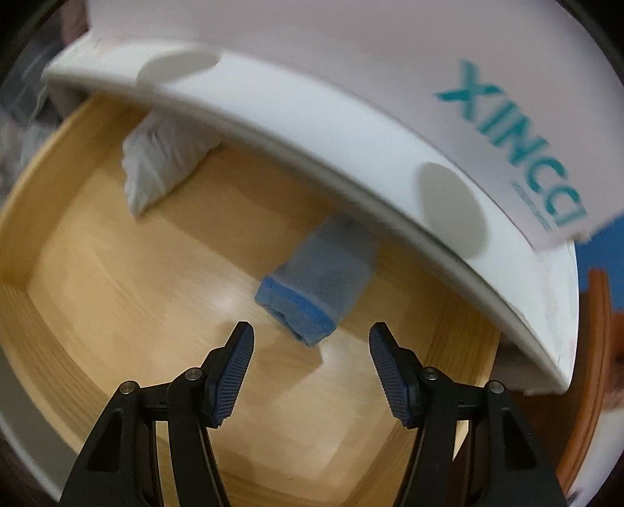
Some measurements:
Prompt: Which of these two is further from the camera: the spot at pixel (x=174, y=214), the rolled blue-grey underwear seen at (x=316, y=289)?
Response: spot at pixel (x=174, y=214)

